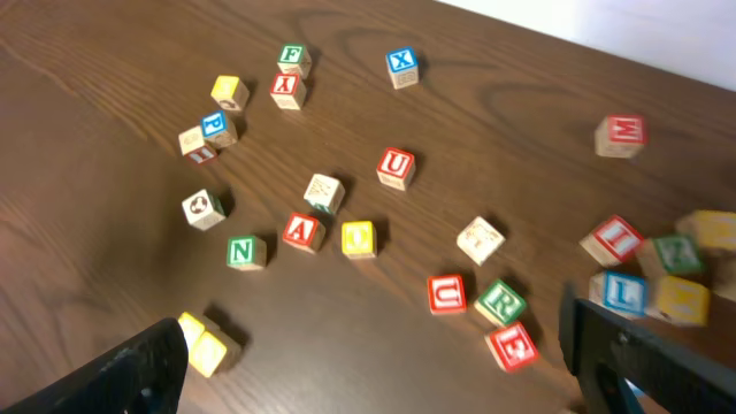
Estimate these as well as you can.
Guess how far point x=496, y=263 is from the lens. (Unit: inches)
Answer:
14.1 inches
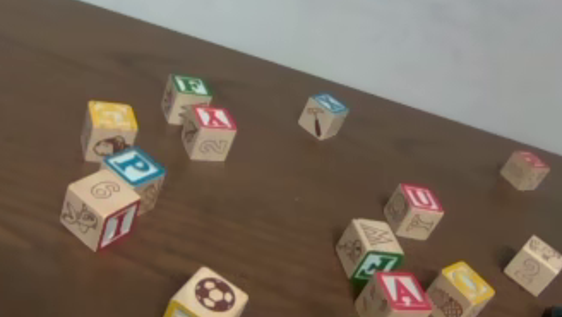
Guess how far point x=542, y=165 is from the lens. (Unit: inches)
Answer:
23.2 inches
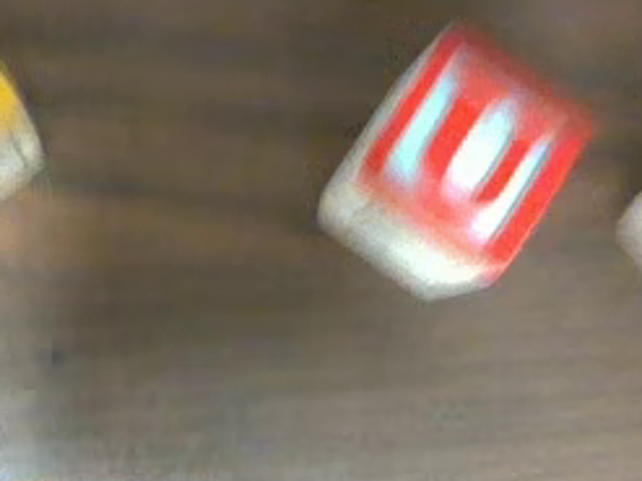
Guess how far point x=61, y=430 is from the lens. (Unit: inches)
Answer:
5.9 inches
